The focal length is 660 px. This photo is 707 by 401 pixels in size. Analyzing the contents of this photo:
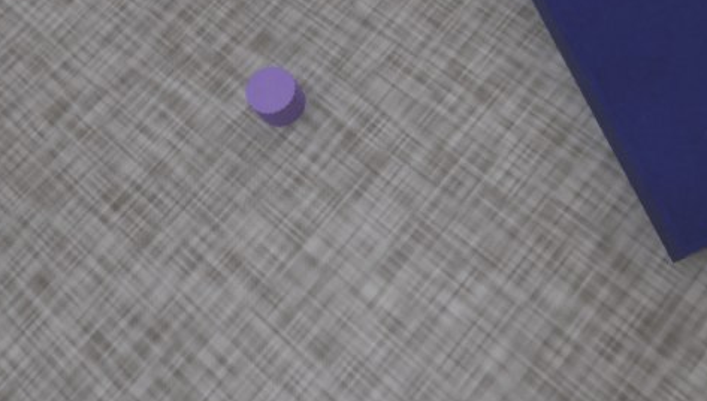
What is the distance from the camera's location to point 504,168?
0.704ft

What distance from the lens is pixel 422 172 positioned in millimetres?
220

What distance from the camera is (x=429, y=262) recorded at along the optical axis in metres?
0.21

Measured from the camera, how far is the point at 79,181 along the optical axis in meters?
0.25

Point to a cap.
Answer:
(275, 96)

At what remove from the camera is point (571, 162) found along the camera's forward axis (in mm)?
210

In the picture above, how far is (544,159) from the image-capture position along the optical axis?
0.696 ft

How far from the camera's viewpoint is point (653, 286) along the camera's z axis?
0.20 meters

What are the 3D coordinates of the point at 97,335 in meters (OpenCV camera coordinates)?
(-0.082, 0.043, 0.231)

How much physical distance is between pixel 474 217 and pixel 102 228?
128mm

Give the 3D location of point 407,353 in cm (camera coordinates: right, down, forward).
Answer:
(1.7, 4.7, 20.7)

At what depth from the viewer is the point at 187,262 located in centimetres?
23.1
